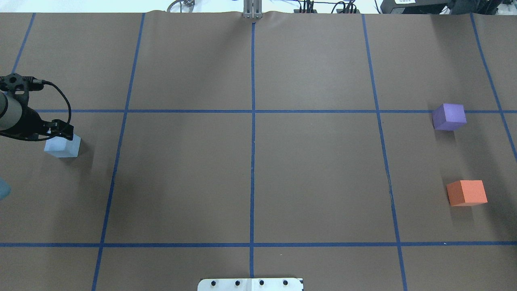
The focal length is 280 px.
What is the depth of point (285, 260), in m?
0.74
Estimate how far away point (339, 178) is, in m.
0.83
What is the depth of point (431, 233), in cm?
77.5
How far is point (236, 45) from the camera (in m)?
0.99
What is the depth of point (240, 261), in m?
0.74
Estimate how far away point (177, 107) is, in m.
0.90
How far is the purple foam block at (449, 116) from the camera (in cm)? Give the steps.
Actual size ≈ 7.8 cm
Endpoints: (449, 104), (449, 129)
Size in the image = 129 − 104 = 25 px
Distance = focal length × actual size ÷ size in the image = 280 × 7.8 ÷ 25 = 87.4 cm
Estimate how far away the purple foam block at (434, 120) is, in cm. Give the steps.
Actual size ≈ 6.2 cm
Endpoints: (433, 110), (435, 129)
Size in the image = √((435 − 433)² + (129 − 110)²) = 19 px
Distance = focal length × actual size ÷ size in the image = 280 × 6.2 ÷ 19 = 91.4 cm
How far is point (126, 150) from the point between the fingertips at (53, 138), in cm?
18.1
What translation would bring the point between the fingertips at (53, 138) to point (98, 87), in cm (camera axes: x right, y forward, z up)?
2.2, 16.9, 17.0
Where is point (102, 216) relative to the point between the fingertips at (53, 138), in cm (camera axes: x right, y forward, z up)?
11.7, 2.5, -21.7
